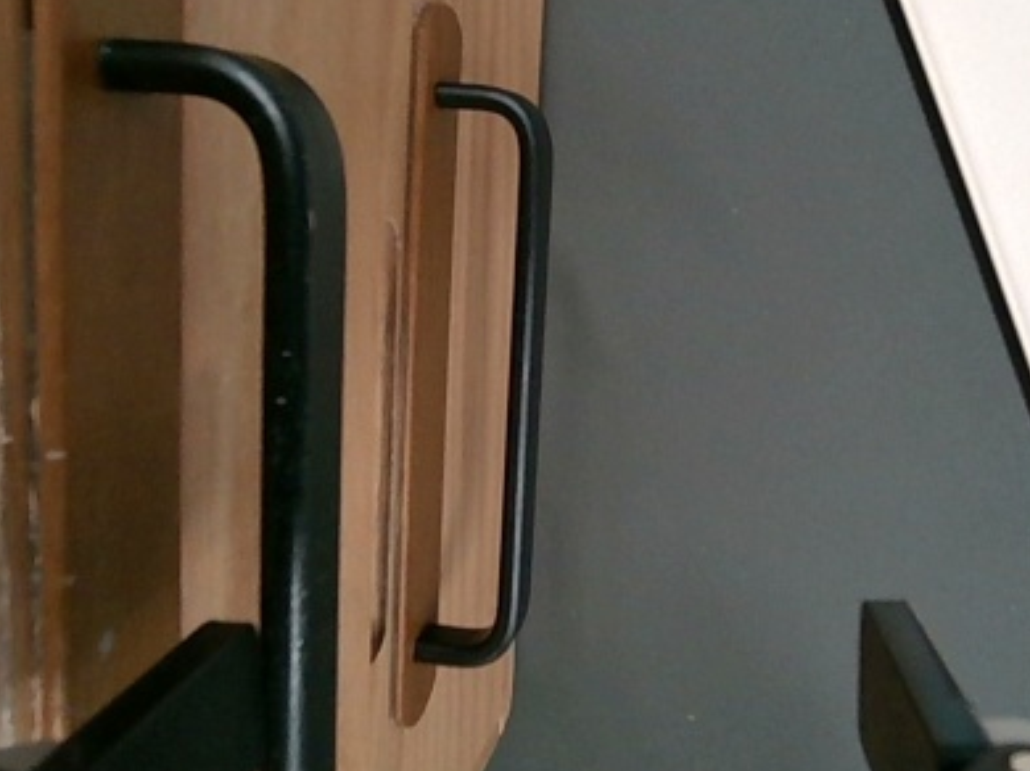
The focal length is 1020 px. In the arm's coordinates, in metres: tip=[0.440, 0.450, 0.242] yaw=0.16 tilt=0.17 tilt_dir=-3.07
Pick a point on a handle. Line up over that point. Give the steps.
Handle: at (445, 642)
Going straight down, the gripper lands at: (703, 331)
Gap right in the picture ≈ -0.065 m
Gap up in the picture ≈ -0.072 m
Picture right, in the arm's axes = (cos(yaw), sin(yaw)) = (cos(0.16), sin(0.16)) = (0.987, 0.159)
Picture up, in the arm's axes = (-sin(yaw), cos(yaw)) = (-0.159, 0.987)
Move = gap right · picture right + gap up · picture up = -0.065 · (0.987, 0.159) + (-0.072) · (-0.159, 0.987) = (-0.053, -0.081) m
New position = tip + move = (0.440, 0.450) + (-0.053, -0.081) = (0.387, 0.369) m
Distance to move = √((-0.053)² + (-0.081)²) = 0.097 m
Lined up before moving (within 0.02 m)? 0.097 ≥ 0.02, so no
